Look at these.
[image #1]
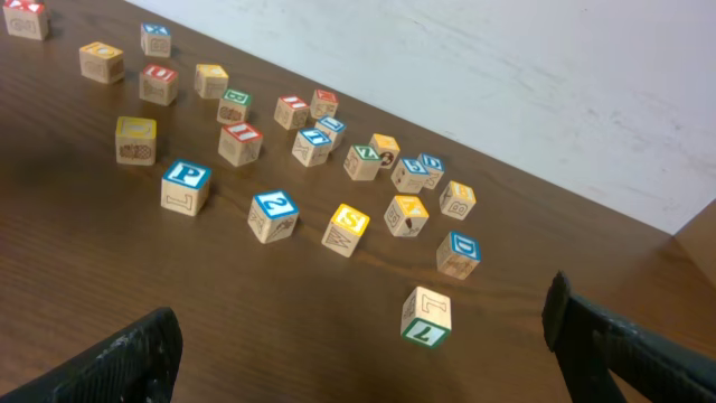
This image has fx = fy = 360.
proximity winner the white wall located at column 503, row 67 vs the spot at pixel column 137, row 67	the spot at pixel column 137, row 67
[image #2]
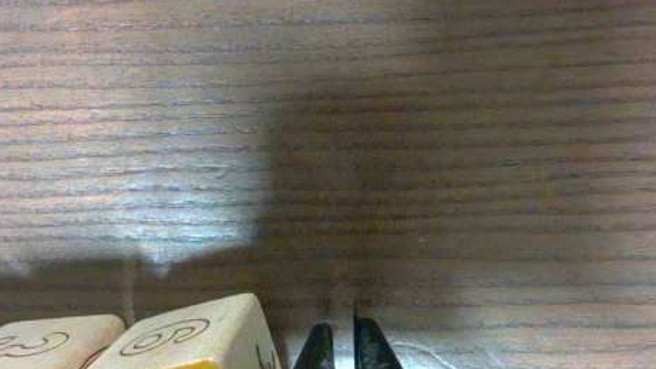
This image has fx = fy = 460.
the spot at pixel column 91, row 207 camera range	10 centimeters
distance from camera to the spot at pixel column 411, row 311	10 centimeters
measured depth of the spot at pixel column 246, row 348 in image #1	24 centimeters
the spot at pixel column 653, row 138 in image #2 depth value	9 centimeters
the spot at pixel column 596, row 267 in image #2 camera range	10 centimeters
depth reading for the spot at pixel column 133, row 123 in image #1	32 centimeters
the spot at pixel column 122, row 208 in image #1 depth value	28 centimeters
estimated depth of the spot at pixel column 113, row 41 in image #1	47 centimeters
